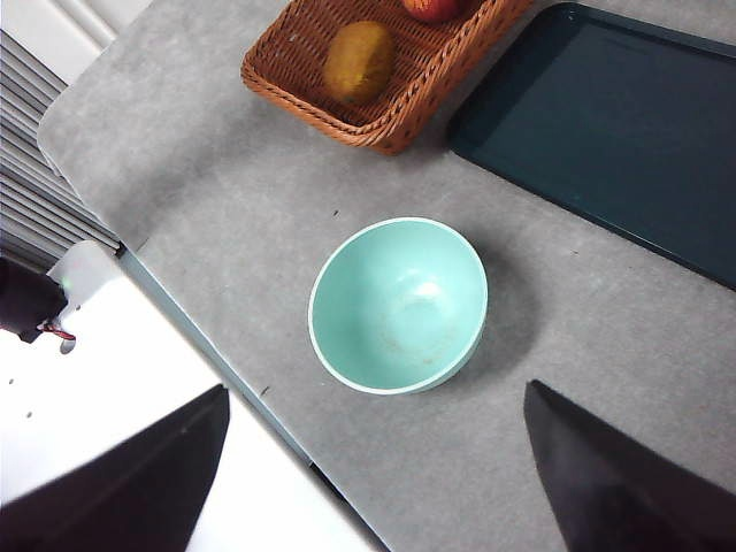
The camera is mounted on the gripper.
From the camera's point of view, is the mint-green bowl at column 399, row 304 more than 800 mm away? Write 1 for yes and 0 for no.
0
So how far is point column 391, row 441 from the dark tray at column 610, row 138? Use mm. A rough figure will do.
265 mm
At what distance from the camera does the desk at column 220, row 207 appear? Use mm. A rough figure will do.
496 mm
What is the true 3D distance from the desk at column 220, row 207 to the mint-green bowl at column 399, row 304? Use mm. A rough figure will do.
220 mm
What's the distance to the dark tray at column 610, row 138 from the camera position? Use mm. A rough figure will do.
376 mm
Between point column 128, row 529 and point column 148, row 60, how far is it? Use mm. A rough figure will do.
686 mm
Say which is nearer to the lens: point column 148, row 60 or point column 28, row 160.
point column 148, row 60
